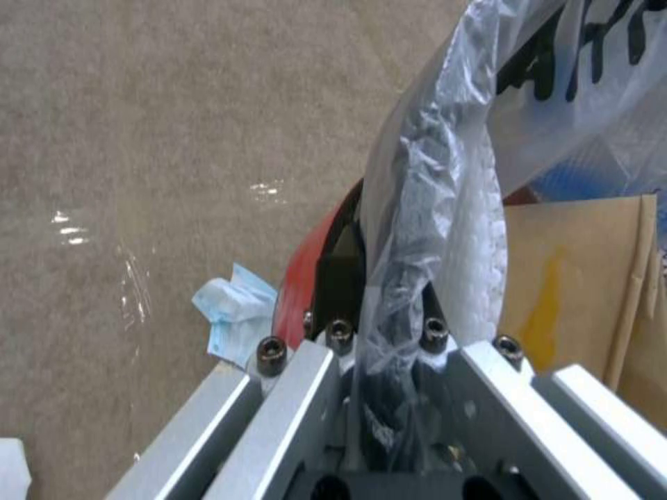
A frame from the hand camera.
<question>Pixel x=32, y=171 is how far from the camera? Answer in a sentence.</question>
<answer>It's roughly 44.7cm from the lens.</answer>
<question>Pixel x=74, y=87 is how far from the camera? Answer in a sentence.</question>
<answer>It's roughly 52.3cm from the lens.</answer>
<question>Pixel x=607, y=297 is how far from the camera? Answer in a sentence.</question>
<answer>It's roughly 14.9cm from the lens.</answer>
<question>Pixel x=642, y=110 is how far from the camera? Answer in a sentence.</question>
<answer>It's roughly 13.8cm from the lens.</answer>
